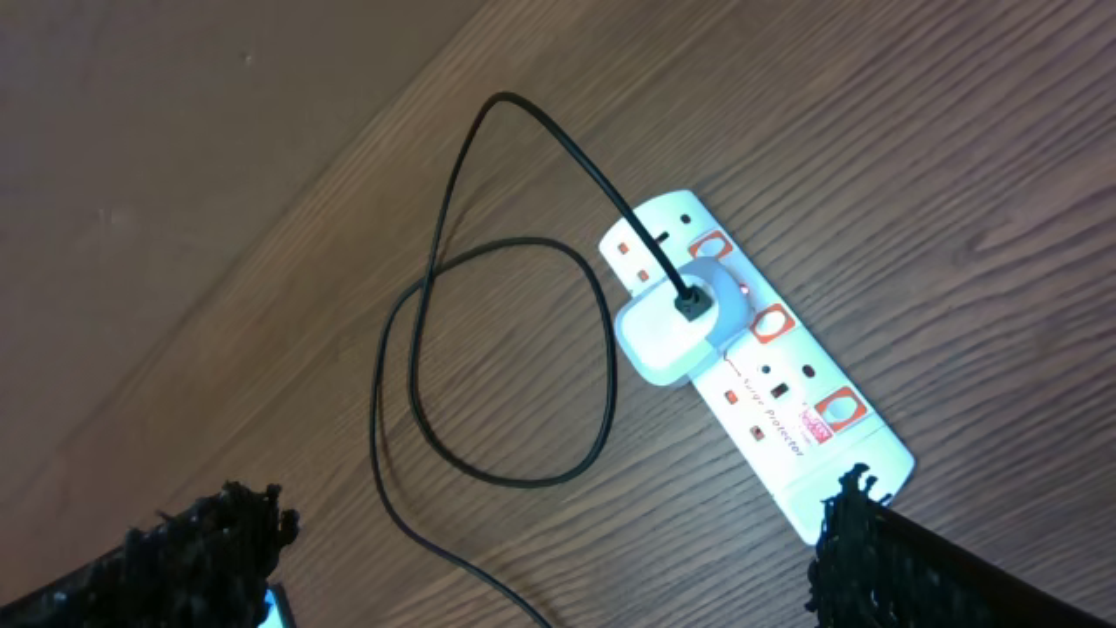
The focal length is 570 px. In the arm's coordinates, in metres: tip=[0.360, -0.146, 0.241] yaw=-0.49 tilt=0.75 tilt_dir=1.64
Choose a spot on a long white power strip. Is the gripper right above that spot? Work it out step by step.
Long white power strip: pixel (804, 424)
Spot straight below the gripper: (750, 452)
Error right in the picture: about 0.026 m
Error up in the picture: about 0.014 m
Picture right, in the arm's axes = (cos(yaw), sin(yaw)) = (cos(-0.49), sin(-0.49)) = (0.882, -0.471)
Picture up, in the arm's axes = (-sin(yaw), cos(yaw)) = (0.471, 0.882)
Move = error right * picture right + error up * picture up = 0.026 * (0.882, -0.471) + 0.014 * (0.471, 0.882) = (0.030, 0.000) m
New position = tip + move = (0.360, -0.146) + (0.030, 0.000) = (0.390, -0.146) m
Length of the move = sqrt(0.030^2 + 0.000^2) = 0.030 m
Lined up (within 0.02 m)? 0.030 >= 0.02, so no
